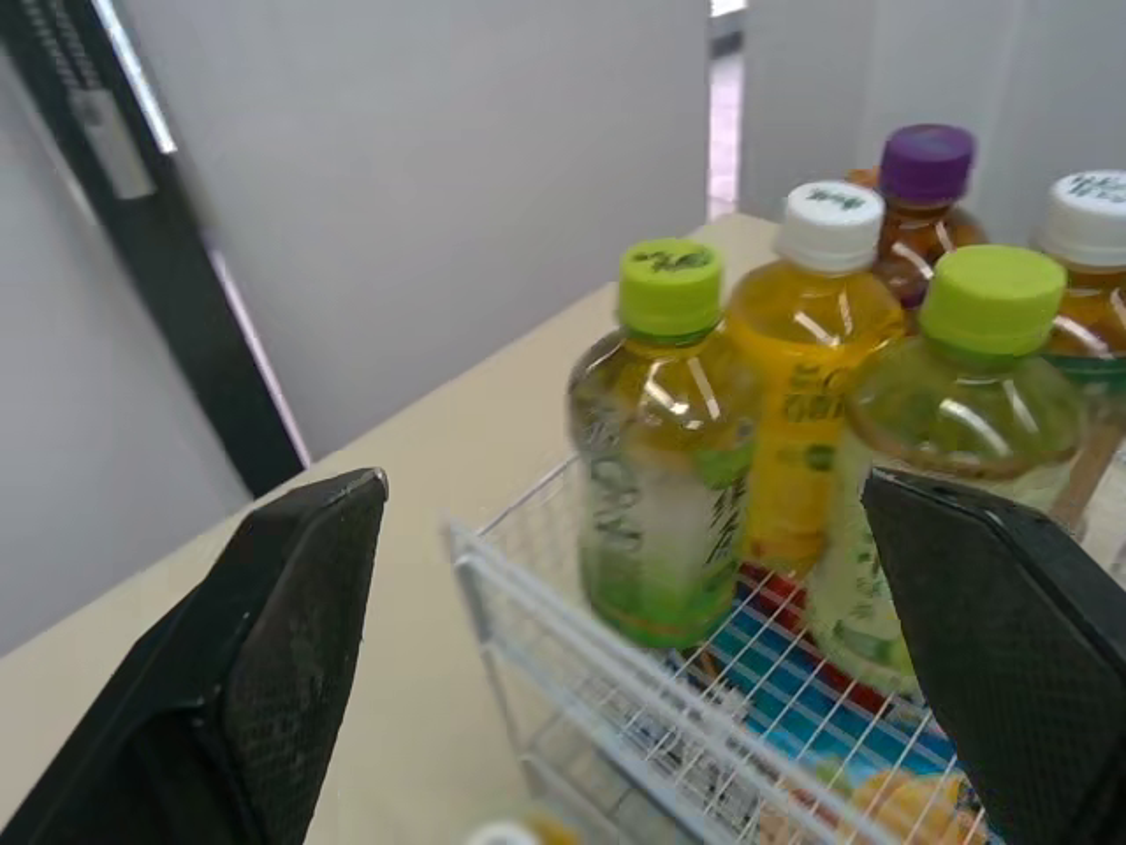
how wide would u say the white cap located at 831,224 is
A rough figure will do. About 1in across.
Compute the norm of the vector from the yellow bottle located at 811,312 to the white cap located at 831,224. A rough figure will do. approx 1in
